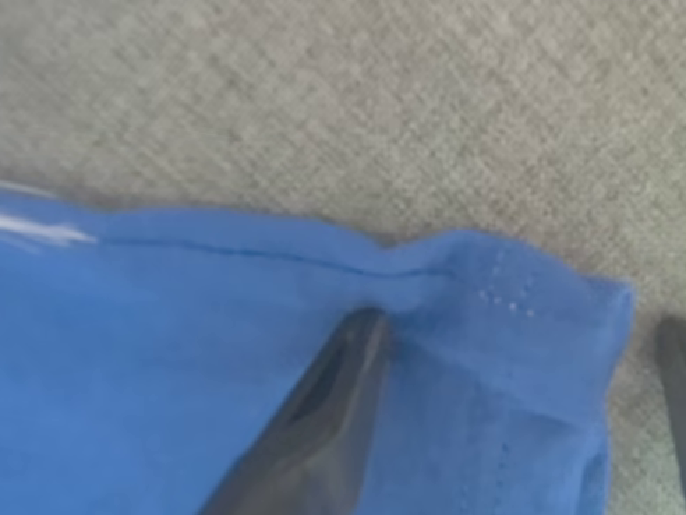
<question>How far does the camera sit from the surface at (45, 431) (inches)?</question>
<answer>Close to 4.1 inches.</answer>
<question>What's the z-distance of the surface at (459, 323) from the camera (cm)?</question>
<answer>Maybe 9.2 centimeters.</answer>
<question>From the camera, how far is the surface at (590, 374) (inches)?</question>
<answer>3.5 inches, roughly.</answer>
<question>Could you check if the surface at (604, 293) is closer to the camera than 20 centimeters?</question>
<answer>yes</answer>
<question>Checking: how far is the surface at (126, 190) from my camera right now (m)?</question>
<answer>Around 0.095 meters.</answer>
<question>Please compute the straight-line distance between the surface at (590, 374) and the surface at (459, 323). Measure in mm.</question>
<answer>Just about 19 millimeters.</answer>
